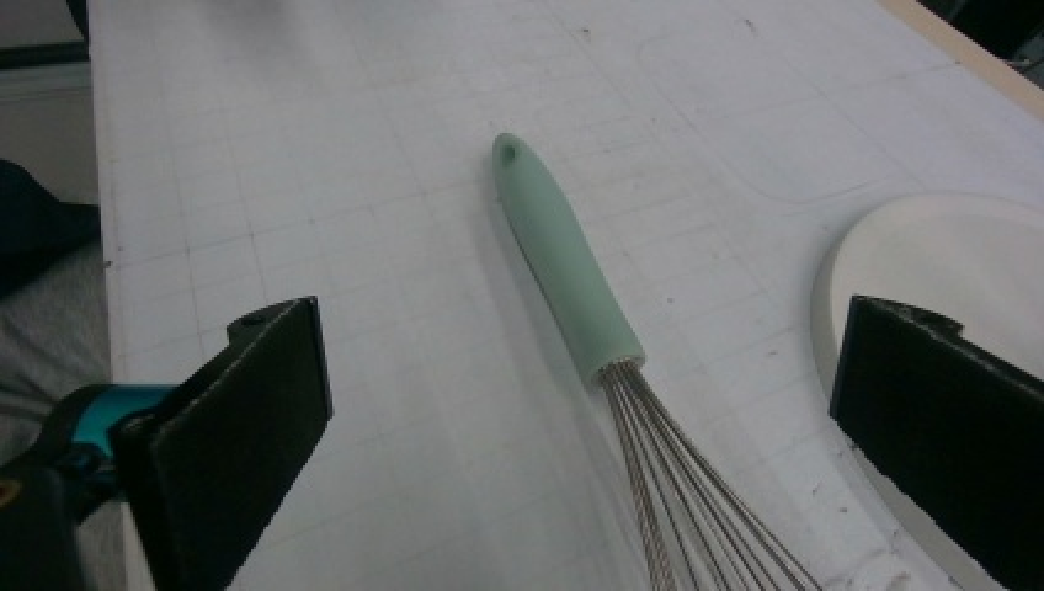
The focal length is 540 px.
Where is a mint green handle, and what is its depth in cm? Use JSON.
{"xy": [599, 336], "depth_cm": 17.5}
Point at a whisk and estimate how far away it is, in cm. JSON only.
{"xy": [712, 547], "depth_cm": 16.8}
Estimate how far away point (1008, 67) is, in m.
0.36
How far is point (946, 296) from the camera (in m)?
0.23
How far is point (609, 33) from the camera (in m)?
0.33
